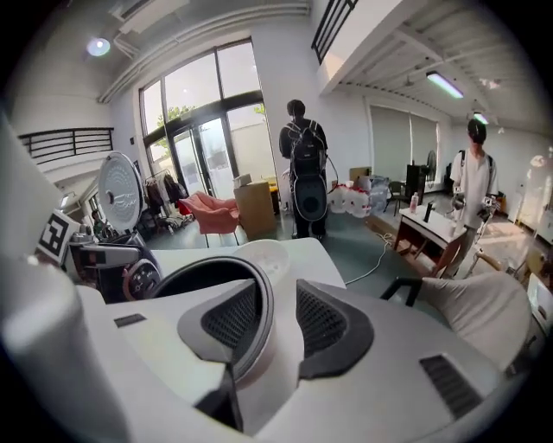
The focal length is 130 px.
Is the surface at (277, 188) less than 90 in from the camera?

nope

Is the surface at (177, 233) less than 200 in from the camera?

yep

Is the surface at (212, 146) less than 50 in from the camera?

nope

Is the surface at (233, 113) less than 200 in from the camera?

yep

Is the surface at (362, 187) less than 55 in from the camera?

nope

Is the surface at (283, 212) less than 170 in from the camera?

yep

